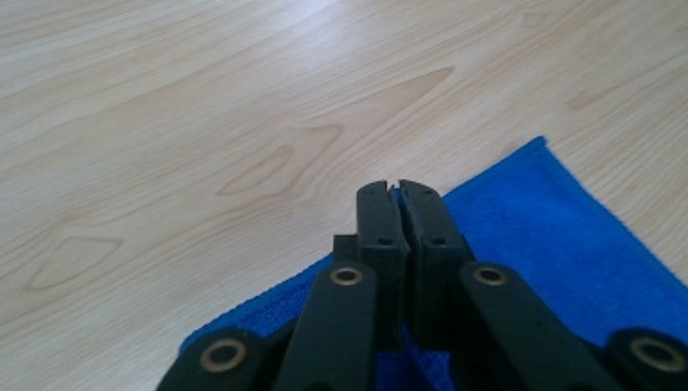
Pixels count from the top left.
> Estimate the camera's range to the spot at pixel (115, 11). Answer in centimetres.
20.0 centimetres
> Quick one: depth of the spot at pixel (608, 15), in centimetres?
23.6 centimetres
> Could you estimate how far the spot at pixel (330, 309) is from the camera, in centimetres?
6.4 centimetres
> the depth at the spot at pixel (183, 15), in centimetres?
20.3 centimetres
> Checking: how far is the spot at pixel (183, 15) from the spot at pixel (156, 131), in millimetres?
76 millimetres
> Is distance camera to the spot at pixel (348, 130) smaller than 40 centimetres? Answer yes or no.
yes
